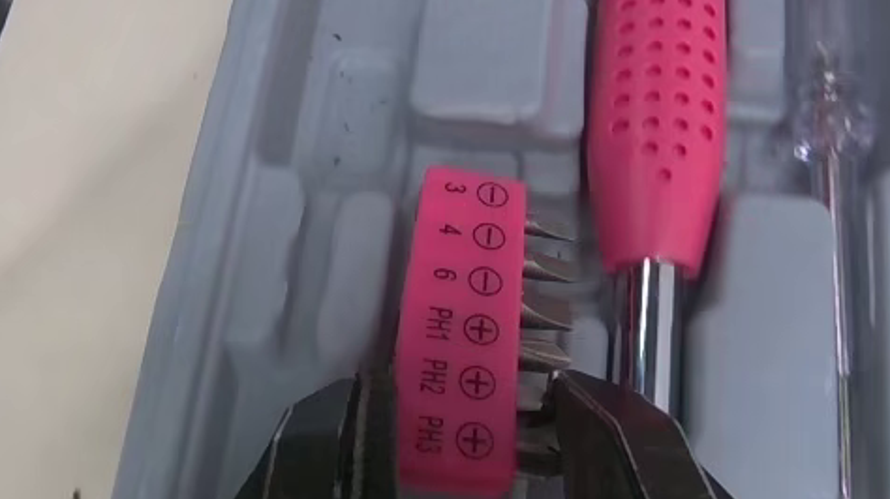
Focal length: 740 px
Q: What is the camera-frame offset (left/right, up/down, forward/back) of the thin tester screwdriver seen at x=821, y=143 relative to the pink bit holder seen at x=457, y=312? (Unit: meters) Count right and down and forward as positive. Format: JSON
A: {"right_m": 0.062, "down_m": -0.028, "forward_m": 0.020}
Q: Estimate the width of the pink bit holder seen at x=457, y=312: is it above 0.035 m? Format: JSON
A: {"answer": false}
